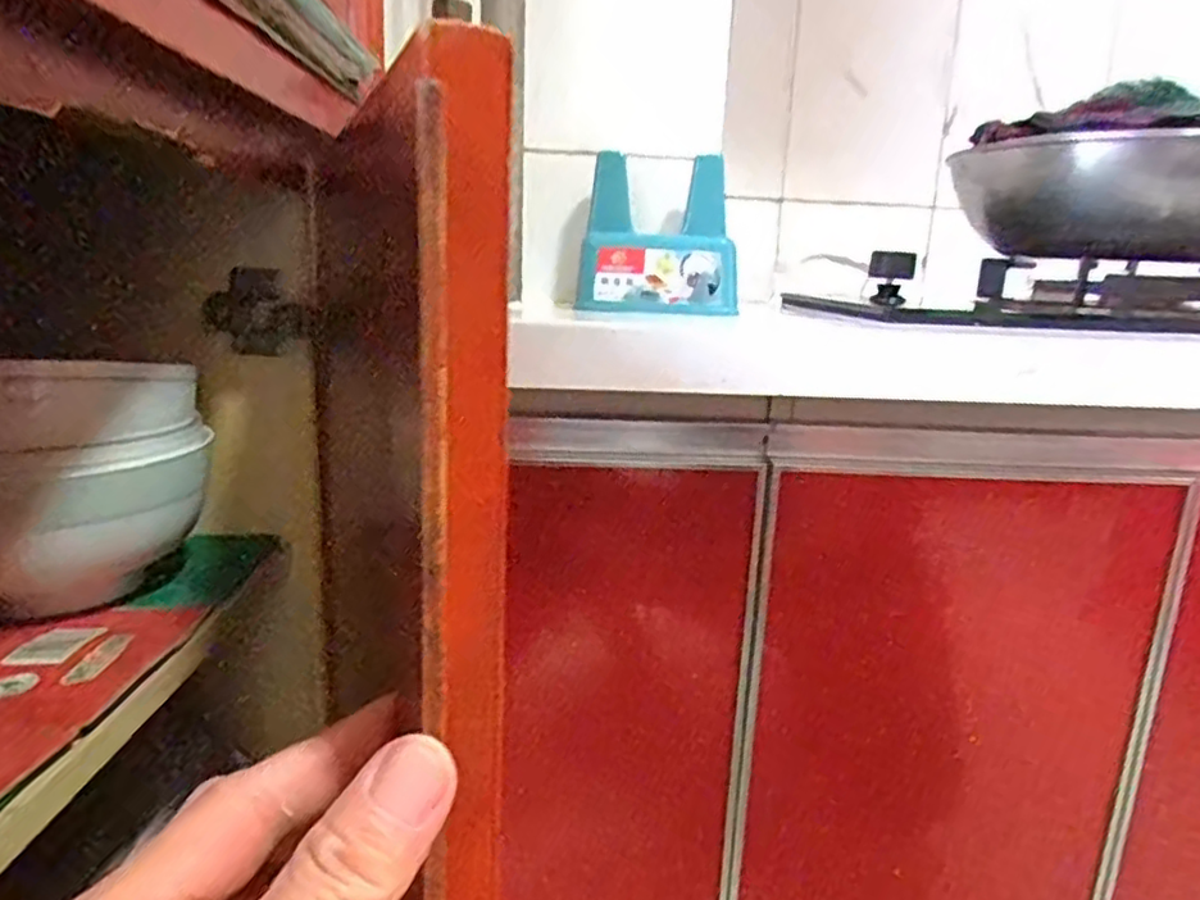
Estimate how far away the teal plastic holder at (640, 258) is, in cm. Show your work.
Edges: (581, 248), (736, 248)
Physical size ≈ 12.3 cm
Size in pixels = 736 − 581 = 155 px
Focal length ≈ 770 px
Depth = focal length × physical size / size in pixels = 770 × 12.3 / 155 = 61.1 cm
